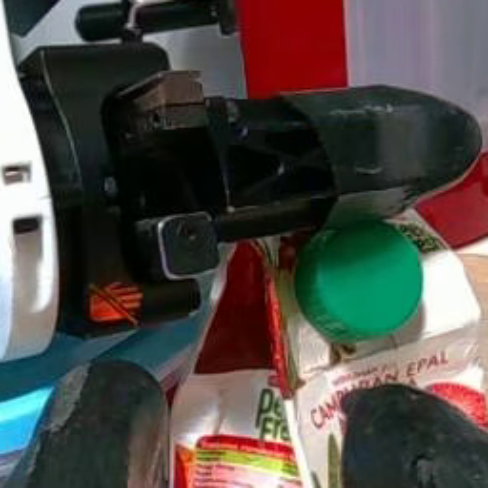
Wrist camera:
Edge to edge, the green cap spans 3.1 cm.
The image puts the green cap at a depth of 17.4 cm.
